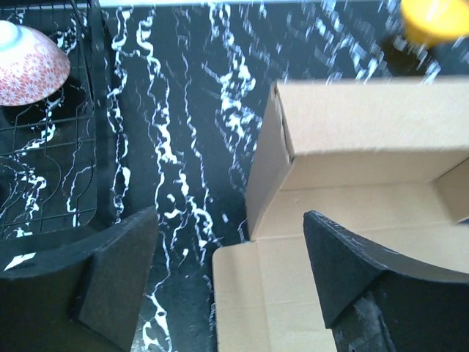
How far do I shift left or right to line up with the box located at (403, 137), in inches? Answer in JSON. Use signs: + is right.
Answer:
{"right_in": 4.4}
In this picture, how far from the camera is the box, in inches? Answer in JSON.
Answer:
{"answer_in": 7.3}
